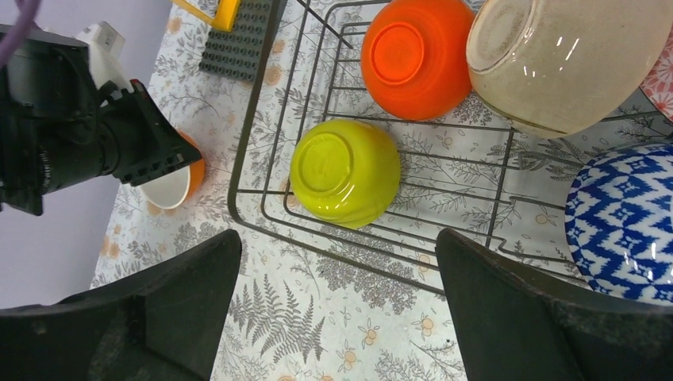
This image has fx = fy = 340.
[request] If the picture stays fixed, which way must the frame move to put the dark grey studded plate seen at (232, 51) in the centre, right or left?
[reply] Left.
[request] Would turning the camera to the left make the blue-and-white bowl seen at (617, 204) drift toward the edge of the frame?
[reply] Yes.
